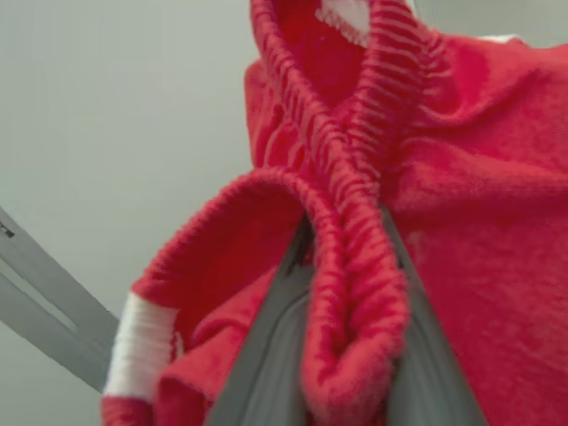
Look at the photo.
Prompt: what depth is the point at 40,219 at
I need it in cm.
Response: 51.1 centimetres.

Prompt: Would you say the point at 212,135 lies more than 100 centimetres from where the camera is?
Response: Nope.

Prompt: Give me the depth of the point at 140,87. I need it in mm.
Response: 567 millimetres.

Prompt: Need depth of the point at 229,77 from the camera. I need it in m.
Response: 0.661 metres.

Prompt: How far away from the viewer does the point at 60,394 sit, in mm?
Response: 556 millimetres.

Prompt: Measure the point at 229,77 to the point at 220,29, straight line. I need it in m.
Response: 0.071 metres.

